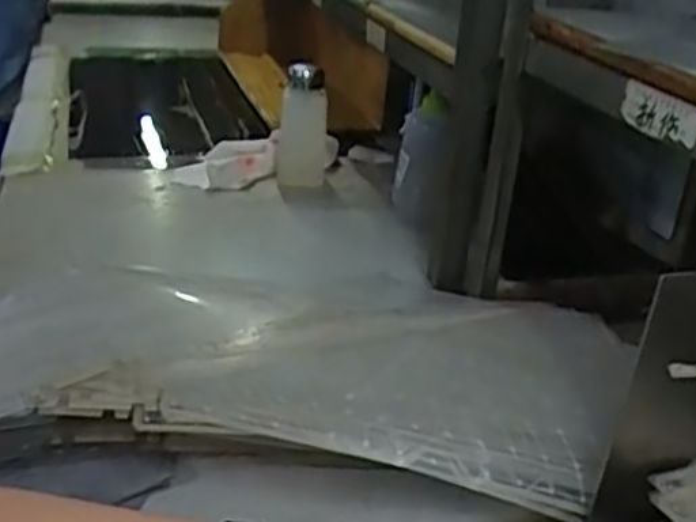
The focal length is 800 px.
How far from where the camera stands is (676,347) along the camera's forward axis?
1.344 ft

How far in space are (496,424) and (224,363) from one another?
0.164m

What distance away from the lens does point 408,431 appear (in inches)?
17.68

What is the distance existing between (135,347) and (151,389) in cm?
3.7

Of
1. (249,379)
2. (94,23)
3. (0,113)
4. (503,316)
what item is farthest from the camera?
(0,113)

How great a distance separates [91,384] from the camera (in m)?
0.428

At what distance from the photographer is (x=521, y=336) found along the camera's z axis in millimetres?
536

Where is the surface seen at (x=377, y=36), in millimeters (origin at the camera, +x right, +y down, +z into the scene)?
(29, -226, 806)

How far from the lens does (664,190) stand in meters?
0.820

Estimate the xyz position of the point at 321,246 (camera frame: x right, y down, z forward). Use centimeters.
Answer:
(-2.7, -1.5, 81.6)

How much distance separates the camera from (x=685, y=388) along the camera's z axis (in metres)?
0.428

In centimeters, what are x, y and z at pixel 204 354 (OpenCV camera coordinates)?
(-8.6, 5.6, 47.5)

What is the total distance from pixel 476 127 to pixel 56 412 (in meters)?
0.393

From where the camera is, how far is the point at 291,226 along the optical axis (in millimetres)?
866

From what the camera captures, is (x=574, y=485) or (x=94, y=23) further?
(x=94, y=23)

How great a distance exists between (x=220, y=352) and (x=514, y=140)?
0.878 feet

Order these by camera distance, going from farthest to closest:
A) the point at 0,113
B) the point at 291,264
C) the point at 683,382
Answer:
1. the point at 0,113
2. the point at 291,264
3. the point at 683,382

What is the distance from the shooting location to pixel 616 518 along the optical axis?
447 millimetres

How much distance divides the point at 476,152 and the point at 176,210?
35.1cm

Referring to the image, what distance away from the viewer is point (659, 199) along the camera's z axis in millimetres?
827

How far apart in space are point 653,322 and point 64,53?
3.573 ft

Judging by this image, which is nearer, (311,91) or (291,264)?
(291,264)

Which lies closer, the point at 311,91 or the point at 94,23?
the point at 311,91
